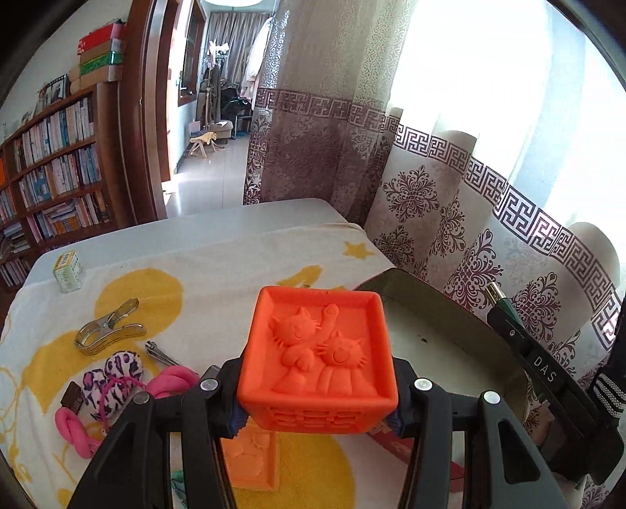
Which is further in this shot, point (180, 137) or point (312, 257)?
point (180, 137)

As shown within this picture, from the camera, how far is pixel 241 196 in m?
2.04

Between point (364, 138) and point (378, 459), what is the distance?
519 mm

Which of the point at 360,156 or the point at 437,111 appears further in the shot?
the point at 360,156

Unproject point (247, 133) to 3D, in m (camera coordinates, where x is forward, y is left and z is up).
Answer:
(3.729, 1.266, 2.605)

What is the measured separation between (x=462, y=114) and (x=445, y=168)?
0.13 metres

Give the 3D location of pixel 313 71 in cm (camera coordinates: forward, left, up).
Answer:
(33.3, 0.6, 38.5)

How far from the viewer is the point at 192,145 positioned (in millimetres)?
2694

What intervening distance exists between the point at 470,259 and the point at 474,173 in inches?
6.03

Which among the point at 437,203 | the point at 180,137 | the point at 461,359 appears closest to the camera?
the point at 461,359

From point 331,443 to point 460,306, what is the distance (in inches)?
8.80

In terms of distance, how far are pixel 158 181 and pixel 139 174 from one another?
236 millimetres

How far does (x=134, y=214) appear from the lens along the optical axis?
1.12 meters

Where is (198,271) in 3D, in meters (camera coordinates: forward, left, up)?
(0.335, 0.181, 0.007)

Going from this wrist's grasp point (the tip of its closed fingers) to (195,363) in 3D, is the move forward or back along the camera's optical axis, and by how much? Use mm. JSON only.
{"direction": "forward", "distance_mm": 98}

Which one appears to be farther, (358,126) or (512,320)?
(358,126)

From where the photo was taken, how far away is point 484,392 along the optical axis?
0.214 feet

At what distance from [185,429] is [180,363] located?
0.694 ft

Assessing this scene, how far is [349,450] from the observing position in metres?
0.18

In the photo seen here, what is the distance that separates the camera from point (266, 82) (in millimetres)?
389

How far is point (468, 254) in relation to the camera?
0.31 m

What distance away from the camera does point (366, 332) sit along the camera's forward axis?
0.307 ft

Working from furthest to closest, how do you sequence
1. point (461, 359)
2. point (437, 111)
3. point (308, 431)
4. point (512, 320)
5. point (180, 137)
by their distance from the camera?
point (180, 137)
point (437, 111)
point (461, 359)
point (512, 320)
point (308, 431)

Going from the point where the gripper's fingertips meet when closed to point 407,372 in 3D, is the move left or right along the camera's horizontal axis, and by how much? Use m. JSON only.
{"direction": "right", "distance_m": 0.036}

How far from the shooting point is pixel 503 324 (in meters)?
0.16

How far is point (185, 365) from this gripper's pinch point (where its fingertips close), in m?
0.18

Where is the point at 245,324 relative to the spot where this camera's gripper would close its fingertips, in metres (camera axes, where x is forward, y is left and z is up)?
(0.149, 0.087, -0.025)
